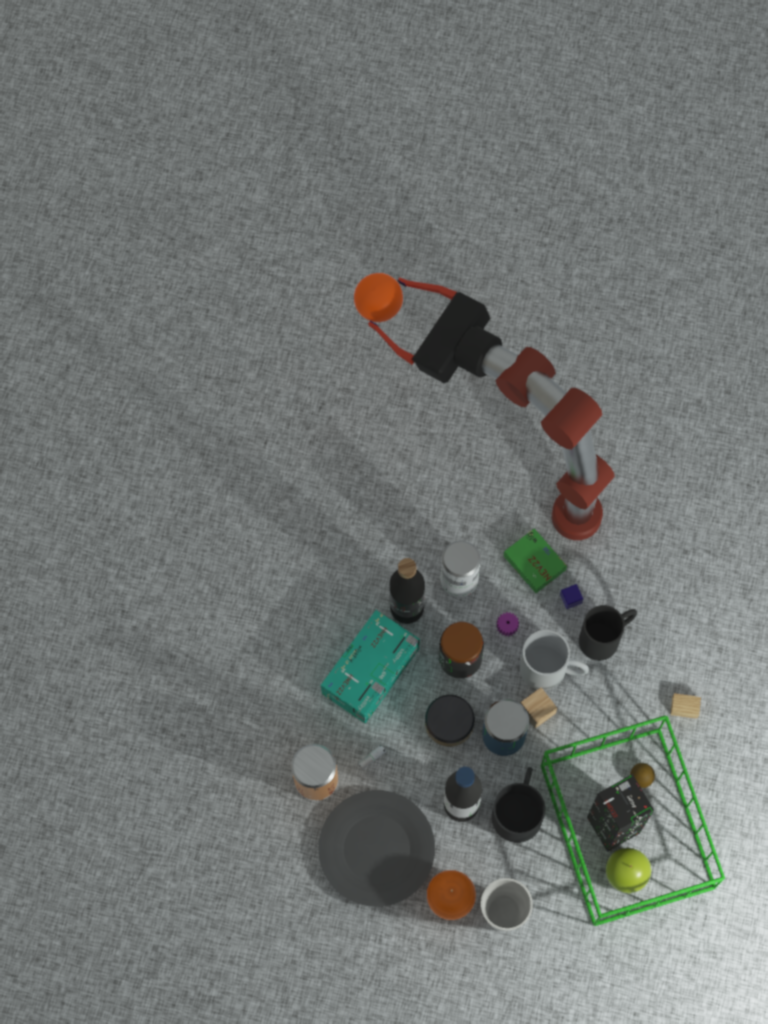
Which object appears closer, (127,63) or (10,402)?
(10,402)

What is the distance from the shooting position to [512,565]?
11.296 feet

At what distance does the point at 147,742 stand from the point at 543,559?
29.70 inches

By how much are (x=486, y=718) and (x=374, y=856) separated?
0.985ft

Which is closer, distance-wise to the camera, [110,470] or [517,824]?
[517,824]

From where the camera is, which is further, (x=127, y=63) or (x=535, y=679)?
(x=127, y=63)

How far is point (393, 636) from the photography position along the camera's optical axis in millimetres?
3343

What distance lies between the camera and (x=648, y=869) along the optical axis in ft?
10.54

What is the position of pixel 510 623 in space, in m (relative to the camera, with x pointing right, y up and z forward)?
(0.219, -0.193, 3.391)

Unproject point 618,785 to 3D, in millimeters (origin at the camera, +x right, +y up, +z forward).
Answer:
(372, -434, 3110)

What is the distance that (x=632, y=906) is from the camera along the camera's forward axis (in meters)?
3.15

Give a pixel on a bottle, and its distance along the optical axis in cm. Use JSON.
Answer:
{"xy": [407, 592], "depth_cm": 326.9}

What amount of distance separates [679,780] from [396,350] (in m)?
0.86

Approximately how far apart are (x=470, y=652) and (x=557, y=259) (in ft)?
2.67

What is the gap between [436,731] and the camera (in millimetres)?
3316

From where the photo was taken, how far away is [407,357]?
3.26 metres

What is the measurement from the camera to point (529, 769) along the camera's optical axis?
3264 millimetres

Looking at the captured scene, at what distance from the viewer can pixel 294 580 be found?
11.305ft

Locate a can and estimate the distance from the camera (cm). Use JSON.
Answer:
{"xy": [505, 727], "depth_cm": 324.0}
